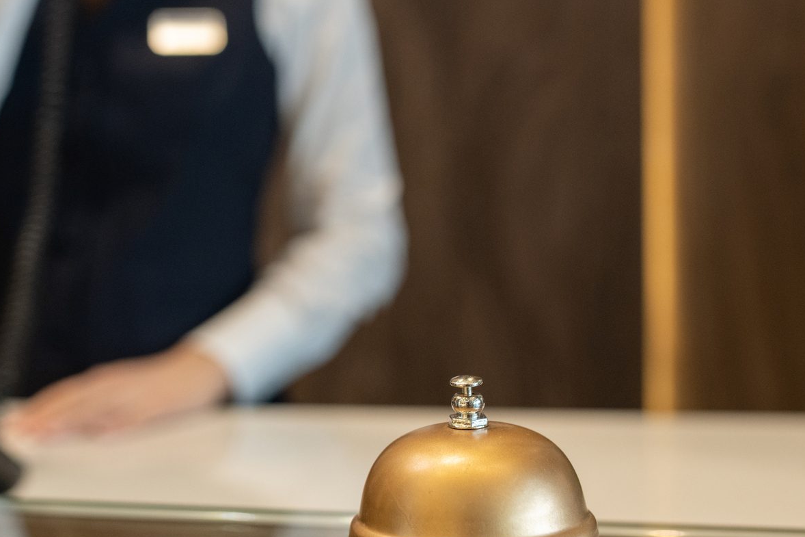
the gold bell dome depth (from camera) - 62 cm
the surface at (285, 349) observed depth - 135 cm
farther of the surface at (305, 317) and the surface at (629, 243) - the surface at (629, 243)
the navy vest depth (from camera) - 146 cm
